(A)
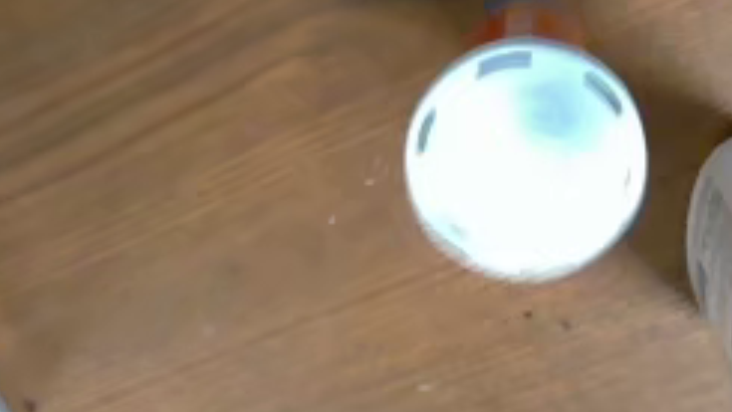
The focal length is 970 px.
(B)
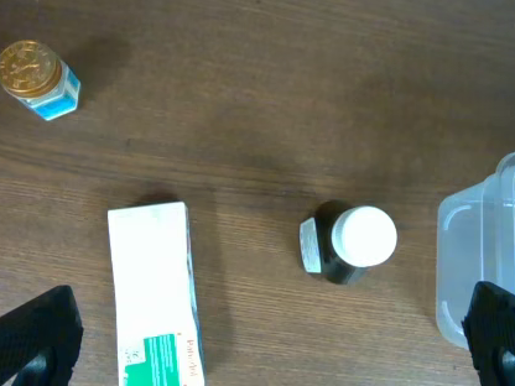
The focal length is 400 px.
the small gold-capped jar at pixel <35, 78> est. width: 4.1 centimeters.
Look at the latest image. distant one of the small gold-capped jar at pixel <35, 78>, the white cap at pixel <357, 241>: The small gold-capped jar.
